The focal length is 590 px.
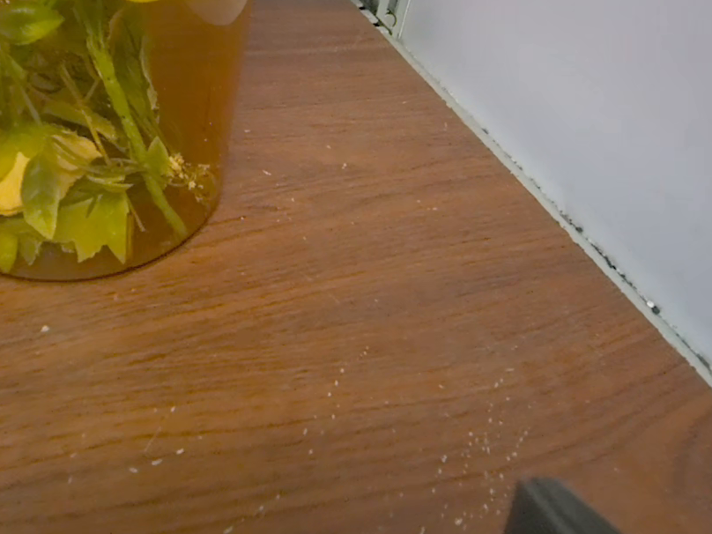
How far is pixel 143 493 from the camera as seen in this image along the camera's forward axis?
0.185 meters

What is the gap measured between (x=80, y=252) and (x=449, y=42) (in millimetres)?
325

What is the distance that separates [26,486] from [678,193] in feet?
1.002

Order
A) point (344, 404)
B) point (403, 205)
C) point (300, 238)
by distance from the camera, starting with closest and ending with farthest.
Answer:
point (344, 404)
point (300, 238)
point (403, 205)

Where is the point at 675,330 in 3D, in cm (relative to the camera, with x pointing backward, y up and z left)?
(-33.3, -2.4, -14.4)

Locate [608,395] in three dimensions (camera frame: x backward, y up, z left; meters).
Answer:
(-0.271, -0.043, -0.092)

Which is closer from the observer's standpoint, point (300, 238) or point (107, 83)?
point (107, 83)

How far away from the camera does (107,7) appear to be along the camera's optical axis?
0.162 meters

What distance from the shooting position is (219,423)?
8.20 inches

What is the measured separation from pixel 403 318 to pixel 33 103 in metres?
0.168

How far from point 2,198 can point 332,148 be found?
0.191 metres

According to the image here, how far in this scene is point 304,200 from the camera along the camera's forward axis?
302mm

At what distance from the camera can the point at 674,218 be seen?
1.073ft

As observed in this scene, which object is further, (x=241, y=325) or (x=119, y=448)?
(x=241, y=325)

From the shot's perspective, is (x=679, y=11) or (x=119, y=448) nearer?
(x=119, y=448)

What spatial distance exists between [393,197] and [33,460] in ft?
0.685

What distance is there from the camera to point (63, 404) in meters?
0.194

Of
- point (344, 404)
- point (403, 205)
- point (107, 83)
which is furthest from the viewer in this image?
point (403, 205)

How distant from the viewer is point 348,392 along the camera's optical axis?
23.3cm

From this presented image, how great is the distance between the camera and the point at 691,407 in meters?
0.280

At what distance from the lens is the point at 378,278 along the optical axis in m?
0.278

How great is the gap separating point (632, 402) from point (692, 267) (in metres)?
0.086

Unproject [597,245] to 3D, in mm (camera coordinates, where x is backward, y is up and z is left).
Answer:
(-365, 15, -124)
